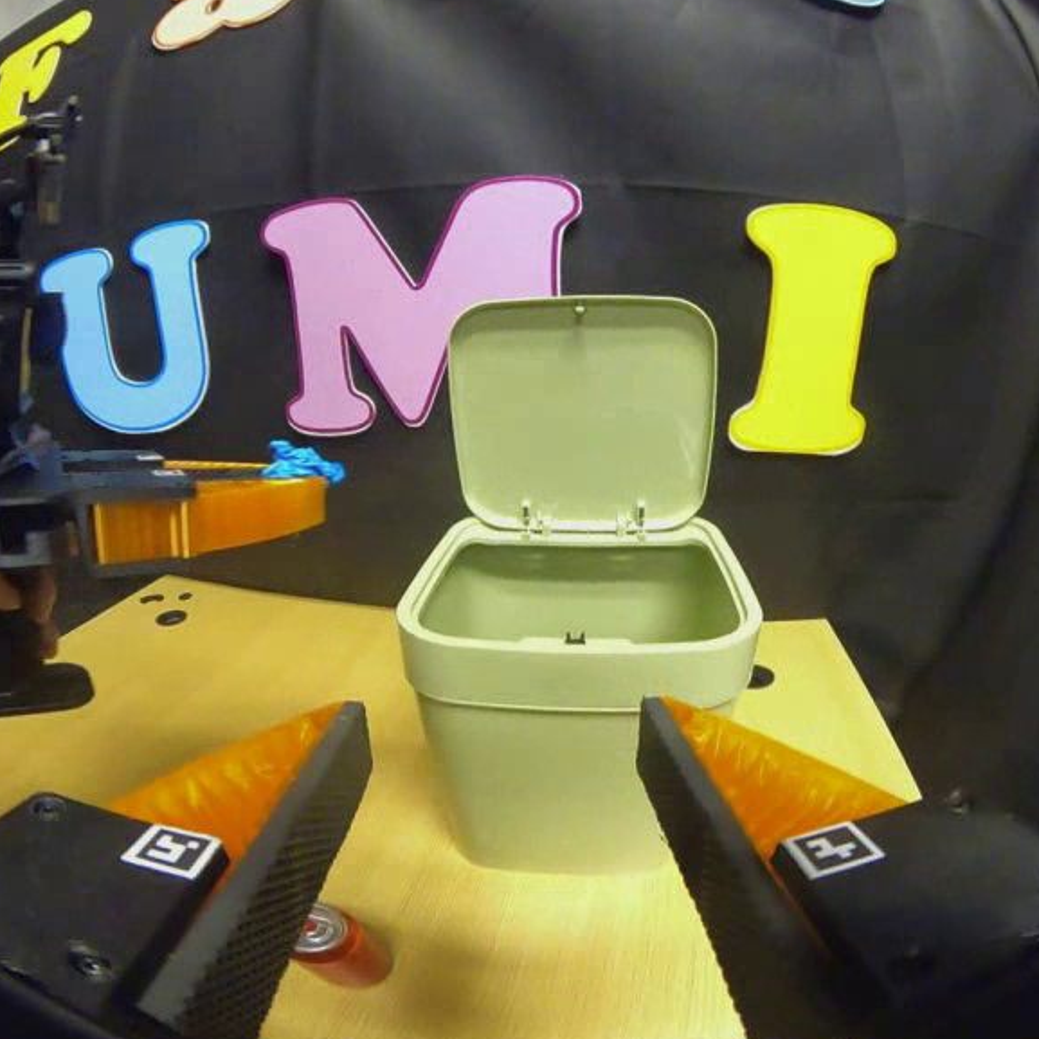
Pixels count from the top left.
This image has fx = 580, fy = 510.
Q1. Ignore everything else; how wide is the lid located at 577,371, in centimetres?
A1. 19.1

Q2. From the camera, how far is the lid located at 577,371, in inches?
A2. 15.7

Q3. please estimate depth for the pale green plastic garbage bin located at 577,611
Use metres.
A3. 0.499

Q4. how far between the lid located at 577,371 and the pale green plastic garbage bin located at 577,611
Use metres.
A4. 0.243

